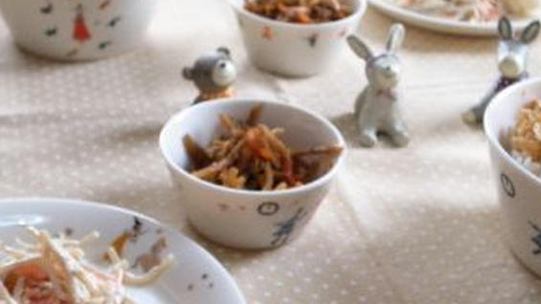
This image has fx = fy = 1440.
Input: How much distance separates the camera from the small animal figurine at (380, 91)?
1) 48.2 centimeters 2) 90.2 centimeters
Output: 2
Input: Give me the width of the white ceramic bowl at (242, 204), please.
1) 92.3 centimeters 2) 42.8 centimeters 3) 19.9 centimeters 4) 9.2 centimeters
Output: 4
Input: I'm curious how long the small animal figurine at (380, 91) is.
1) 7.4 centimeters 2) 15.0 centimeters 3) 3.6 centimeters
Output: 1
